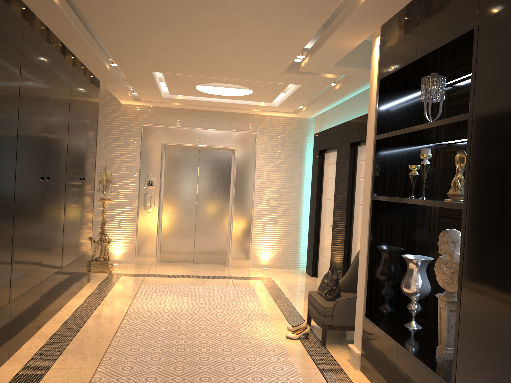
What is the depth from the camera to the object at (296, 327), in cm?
439.5
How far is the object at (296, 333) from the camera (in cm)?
420.2
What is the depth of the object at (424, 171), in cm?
312.5
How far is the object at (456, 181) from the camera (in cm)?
270.8
